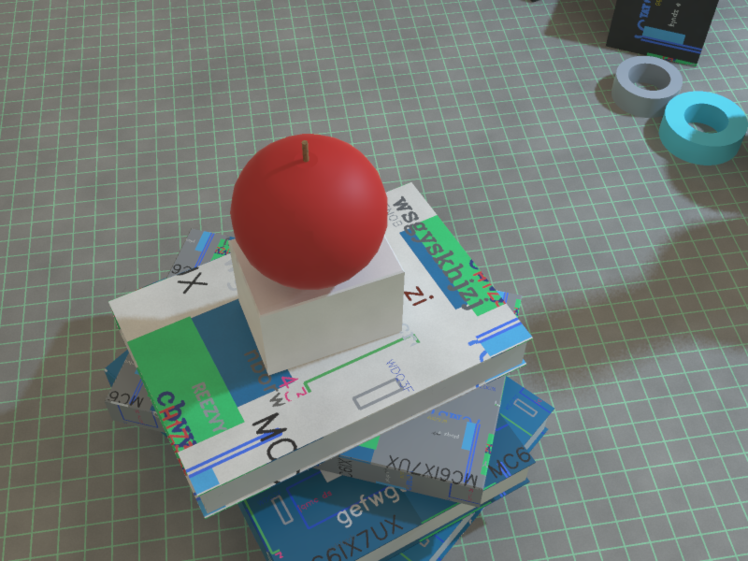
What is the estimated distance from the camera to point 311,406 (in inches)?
17.82

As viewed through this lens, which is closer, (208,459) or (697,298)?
(208,459)

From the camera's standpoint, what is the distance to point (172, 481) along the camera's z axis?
0.531 metres

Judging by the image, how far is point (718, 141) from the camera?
67.5 centimetres

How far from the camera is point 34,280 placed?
2.032 feet

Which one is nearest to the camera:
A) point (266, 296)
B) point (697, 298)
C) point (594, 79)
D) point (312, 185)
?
point (312, 185)

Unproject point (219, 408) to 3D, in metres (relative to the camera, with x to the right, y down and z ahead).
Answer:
(-0.074, 0.061, 0.452)

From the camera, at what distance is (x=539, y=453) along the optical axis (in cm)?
54.3

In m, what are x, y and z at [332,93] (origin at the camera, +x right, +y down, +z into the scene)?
(-0.032, -0.146, 0.734)

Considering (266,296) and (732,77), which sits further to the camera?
(732,77)

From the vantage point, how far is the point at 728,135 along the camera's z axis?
0.679 m

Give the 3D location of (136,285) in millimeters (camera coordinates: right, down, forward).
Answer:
(-155, 3, 617)

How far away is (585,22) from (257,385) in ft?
1.592

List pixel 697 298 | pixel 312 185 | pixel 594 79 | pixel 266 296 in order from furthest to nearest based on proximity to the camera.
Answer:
1. pixel 594 79
2. pixel 697 298
3. pixel 266 296
4. pixel 312 185

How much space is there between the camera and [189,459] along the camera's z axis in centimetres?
43.5

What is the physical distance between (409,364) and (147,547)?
178 mm

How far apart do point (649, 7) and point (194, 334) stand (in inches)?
18.18

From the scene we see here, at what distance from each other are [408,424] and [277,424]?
0.070 m

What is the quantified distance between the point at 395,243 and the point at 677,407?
20.0cm

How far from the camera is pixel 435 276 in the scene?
502 millimetres

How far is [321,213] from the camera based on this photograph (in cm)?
38.6

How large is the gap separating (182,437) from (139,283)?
20.0 centimetres

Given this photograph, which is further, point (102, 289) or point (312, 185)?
point (102, 289)
